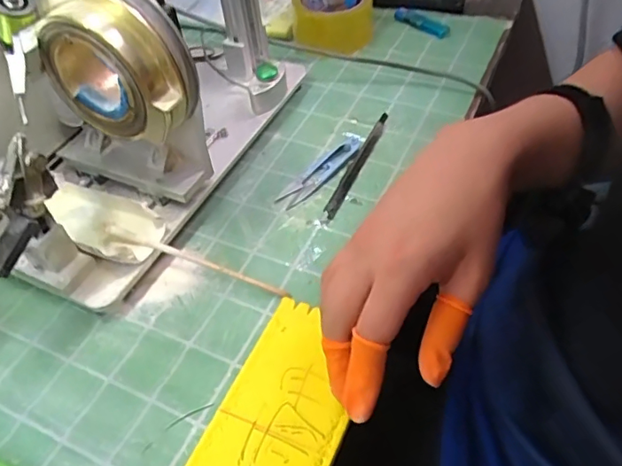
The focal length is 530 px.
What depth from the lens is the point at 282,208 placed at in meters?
0.484

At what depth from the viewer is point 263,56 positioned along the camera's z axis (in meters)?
0.599

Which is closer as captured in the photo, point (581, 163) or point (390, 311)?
point (390, 311)

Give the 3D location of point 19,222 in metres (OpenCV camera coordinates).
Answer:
(-0.189, -0.007, 0.347)

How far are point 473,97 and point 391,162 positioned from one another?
0.134 meters

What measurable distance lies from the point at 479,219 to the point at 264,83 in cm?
30.8

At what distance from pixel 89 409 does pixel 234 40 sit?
384mm

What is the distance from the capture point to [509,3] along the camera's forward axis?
70.2 centimetres

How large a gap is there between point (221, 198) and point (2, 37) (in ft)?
0.685

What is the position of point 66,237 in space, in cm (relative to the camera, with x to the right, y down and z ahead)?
(-18.8, 0.4, 41.1)

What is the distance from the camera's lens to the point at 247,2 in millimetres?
537

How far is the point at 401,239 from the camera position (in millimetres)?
298

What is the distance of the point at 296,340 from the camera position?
38.0cm

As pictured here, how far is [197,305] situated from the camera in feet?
1.391

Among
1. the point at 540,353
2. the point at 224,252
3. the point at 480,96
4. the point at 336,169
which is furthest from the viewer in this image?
the point at 480,96

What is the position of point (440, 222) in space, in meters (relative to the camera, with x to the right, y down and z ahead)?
(0.072, -0.006, 0.297)

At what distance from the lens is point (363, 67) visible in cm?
62.2

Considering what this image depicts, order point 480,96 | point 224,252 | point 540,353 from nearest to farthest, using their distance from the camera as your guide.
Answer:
point 540,353 < point 224,252 < point 480,96

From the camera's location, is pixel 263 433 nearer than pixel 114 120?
Yes

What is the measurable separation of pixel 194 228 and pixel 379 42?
34.8 centimetres

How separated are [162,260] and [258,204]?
0.101 m

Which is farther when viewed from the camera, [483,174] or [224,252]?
[224,252]

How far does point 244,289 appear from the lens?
428mm
